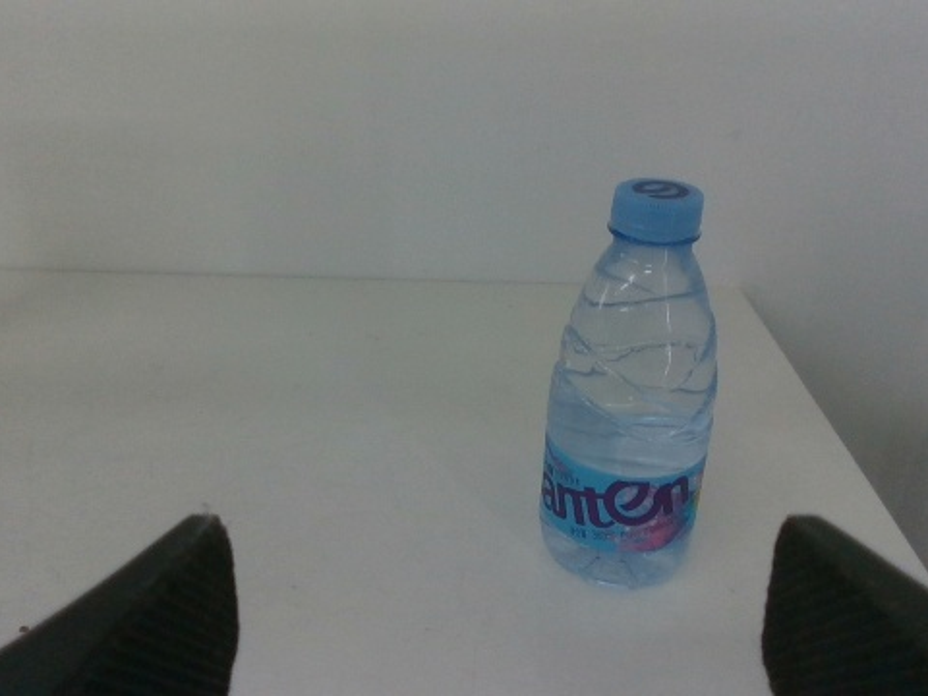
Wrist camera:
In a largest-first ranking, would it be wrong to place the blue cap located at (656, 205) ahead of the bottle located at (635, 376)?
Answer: Yes.
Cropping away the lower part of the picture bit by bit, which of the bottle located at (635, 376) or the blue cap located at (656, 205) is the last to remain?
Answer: The blue cap.
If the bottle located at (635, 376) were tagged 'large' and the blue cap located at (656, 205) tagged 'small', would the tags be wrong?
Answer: No.
